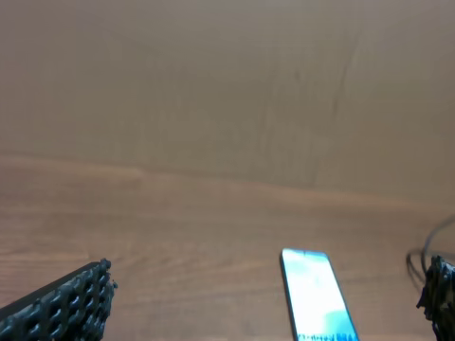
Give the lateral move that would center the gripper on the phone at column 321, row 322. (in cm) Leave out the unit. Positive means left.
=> -8
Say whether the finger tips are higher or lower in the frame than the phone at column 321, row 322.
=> higher
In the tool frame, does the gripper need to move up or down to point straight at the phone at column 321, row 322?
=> down
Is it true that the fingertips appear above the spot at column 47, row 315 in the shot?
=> yes
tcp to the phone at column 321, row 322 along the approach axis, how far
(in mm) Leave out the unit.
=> 177
